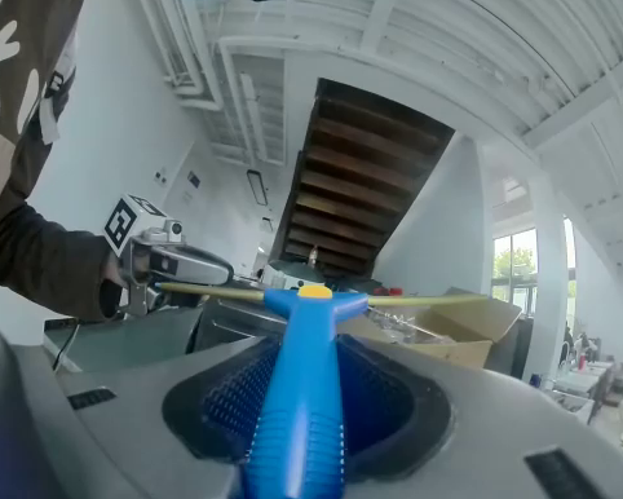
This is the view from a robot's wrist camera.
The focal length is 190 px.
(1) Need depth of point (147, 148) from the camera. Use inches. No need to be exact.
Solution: 52 inches
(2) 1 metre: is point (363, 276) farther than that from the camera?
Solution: Yes
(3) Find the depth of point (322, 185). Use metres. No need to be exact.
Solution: 1.99 metres
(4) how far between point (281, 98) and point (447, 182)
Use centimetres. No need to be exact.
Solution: 183 centimetres
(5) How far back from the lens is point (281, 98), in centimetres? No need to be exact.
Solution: 166 centimetres
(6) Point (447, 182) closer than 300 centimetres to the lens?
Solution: Yes
